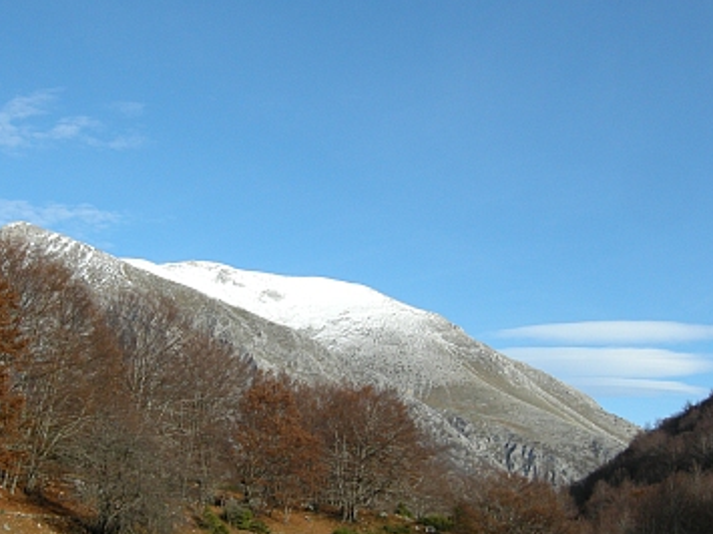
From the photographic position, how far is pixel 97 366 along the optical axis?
5205 centimetres

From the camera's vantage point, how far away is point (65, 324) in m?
52.1

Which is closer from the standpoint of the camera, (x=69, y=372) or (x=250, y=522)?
(x=69, y=372)

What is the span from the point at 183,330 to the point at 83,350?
58.6ft

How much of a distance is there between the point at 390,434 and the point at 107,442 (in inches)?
1657

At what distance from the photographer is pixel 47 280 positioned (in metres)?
51.2

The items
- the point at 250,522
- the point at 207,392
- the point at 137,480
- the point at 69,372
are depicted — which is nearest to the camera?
the point at 137,480

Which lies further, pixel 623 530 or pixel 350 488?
pixel 350 488

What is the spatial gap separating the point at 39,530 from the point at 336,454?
4186 centimetres

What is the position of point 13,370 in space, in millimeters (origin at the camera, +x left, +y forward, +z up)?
(21494, 45851, -6437)

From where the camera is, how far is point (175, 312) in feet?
227

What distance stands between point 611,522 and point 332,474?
85.6 feet

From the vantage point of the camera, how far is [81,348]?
51.0m

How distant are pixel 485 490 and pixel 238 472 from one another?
22.0m

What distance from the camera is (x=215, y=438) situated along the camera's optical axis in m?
66.3

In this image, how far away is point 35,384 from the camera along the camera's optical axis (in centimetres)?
4864

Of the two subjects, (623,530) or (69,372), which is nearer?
(69,372)

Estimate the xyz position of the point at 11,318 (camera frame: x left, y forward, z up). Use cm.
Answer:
(2135, 4550, -312)

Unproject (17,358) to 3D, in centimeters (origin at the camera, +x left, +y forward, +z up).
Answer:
(2043, 4418, -546)

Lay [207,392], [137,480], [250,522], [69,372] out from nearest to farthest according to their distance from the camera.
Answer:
[137,480] → [69,372] → [250,522] → [207,392]

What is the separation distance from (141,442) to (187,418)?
23.4 meters

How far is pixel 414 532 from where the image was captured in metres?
71.9

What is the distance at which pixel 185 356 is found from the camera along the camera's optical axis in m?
67.9
